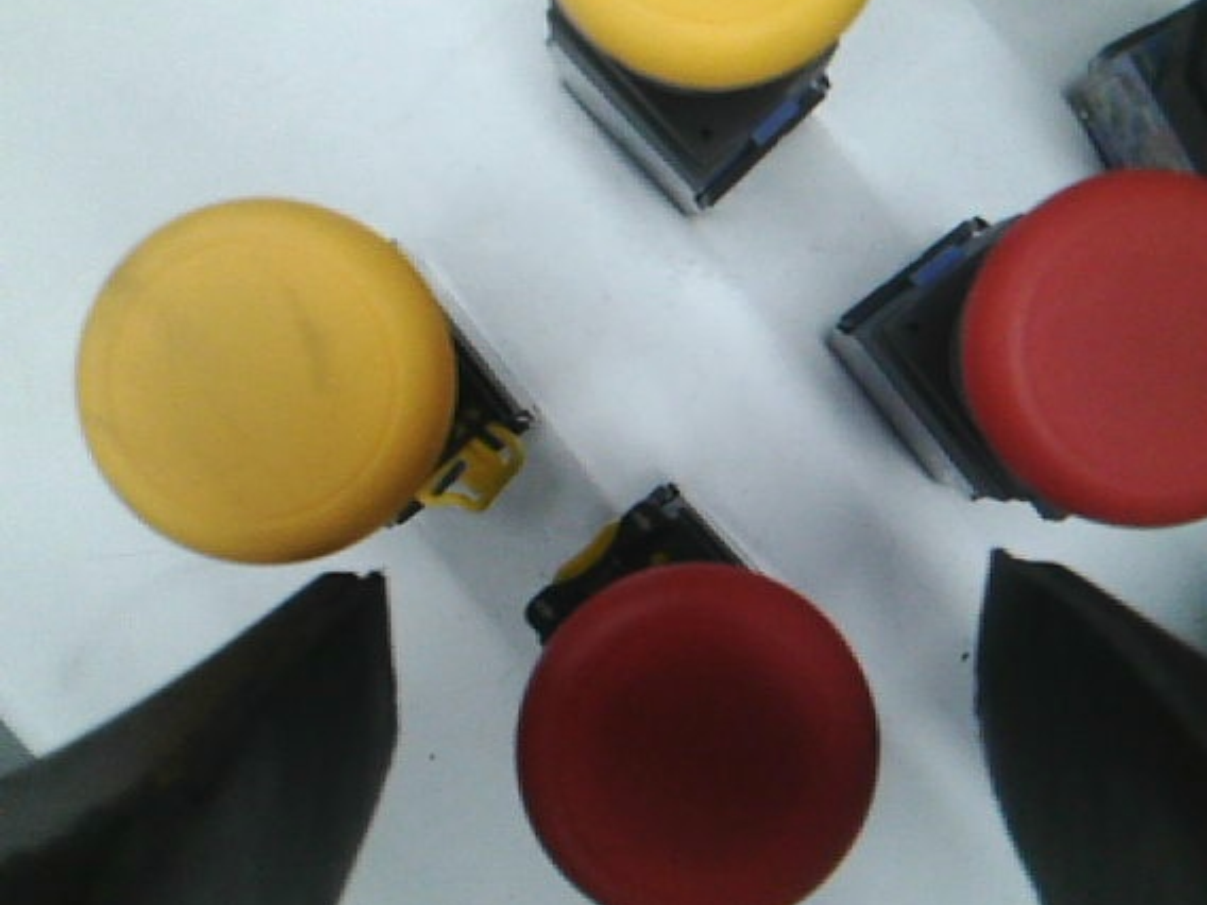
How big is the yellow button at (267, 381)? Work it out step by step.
Real size ≈ 3.8 cm
Edge pixels: (79, 381), (455, 381)
Size in pixels = 455 - 79 = 376 px
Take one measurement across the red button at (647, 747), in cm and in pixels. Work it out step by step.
Real size ≈ 3.8 cm
Edge pixels: (519, 747), (876, 747)
Size in pixels = 876 - 519 = 357 px
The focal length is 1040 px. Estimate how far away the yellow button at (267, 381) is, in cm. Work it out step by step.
Distance = focal length * real size / size in pixels = 1040 * 3.8 / 376 = 10.5 cm
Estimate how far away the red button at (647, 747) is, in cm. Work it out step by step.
Distance = focal length * real size / size in pixels = 1040 * 3.8 / 357 = 11.1 cm
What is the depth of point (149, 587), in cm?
17.9
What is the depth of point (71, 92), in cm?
17.8
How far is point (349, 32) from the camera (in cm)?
18.0
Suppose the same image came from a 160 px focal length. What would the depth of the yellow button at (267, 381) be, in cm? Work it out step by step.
Distance = focal length * real size / size in pixels = 160 * 3.8 / 376 = 1.6 cm
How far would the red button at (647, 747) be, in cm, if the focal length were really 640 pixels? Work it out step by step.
Distance = focal length * real size / size in pixels = 640 * 3.8 / 357 = 6.8 cm
